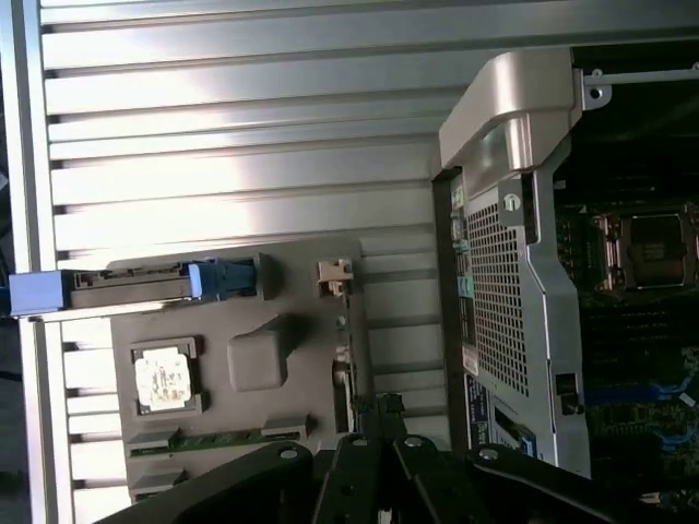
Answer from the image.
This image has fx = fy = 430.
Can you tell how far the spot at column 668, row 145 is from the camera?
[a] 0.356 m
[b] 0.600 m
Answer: a
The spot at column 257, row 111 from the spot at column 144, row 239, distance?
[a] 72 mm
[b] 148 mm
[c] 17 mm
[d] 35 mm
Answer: b
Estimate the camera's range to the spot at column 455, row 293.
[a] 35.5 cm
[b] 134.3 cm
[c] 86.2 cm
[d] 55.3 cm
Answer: a
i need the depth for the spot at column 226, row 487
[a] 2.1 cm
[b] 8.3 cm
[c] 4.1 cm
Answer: b
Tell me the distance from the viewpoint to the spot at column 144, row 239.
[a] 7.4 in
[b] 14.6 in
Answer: b
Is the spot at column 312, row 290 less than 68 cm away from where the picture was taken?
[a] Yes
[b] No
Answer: a
